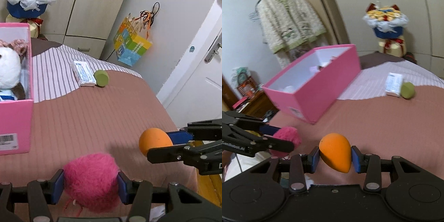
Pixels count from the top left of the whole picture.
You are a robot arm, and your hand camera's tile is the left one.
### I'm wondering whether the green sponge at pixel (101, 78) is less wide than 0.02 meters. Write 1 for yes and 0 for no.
0

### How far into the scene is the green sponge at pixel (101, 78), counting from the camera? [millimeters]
about 391 millimeters

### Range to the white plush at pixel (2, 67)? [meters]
about 0.240 meters

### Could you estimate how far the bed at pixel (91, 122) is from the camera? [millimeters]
about 325 millimeters

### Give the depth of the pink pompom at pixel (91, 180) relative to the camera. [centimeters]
about 13.1 centimeters

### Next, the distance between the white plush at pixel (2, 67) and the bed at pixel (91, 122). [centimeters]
about 20.1 centimeters

